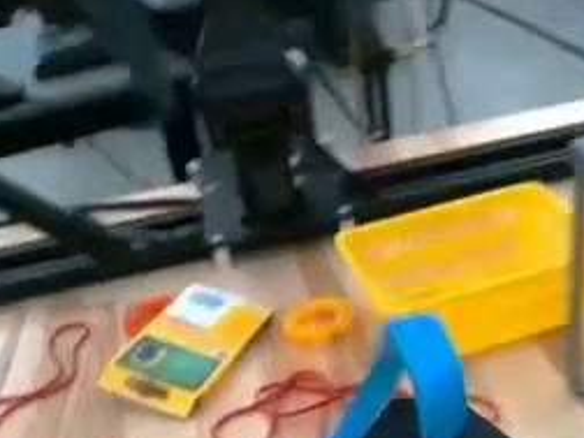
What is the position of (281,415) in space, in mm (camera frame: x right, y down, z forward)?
(-6, 119, 448)

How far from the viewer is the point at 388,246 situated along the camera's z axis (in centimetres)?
52.9

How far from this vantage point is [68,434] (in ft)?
1.549

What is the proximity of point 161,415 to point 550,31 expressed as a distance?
4080 mm

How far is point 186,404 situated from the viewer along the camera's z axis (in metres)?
0.465

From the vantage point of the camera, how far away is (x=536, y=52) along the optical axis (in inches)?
149.91

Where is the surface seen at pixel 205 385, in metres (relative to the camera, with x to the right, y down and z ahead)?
(-0.054, 0.106, 0.475)

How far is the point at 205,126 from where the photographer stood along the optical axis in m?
0.621

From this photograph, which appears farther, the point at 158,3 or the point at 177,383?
the point at 158,3

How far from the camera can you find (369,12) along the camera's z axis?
0.583ft

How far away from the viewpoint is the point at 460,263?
0.545m

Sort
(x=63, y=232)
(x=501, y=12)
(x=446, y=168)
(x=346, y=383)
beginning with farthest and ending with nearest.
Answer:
(x=501, y=12)
(x=446, y=168)
(x=63, y=232)
(x=346, y=383)

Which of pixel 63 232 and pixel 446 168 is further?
pixel 446 168

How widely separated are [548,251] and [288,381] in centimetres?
20.6

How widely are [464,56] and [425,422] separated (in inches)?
158.14

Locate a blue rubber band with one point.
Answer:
(436, 385)

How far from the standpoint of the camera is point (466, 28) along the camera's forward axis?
14.266 ft

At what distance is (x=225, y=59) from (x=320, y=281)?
0.591ft
